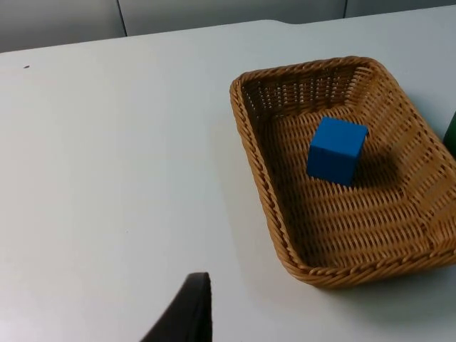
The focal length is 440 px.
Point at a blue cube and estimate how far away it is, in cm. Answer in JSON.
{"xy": [336, 145], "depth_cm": 47.1}
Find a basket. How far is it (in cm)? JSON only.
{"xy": [387, 226], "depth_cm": 46.6}
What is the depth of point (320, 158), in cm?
48.5
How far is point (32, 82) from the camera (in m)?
0.70
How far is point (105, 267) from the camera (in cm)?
46.5
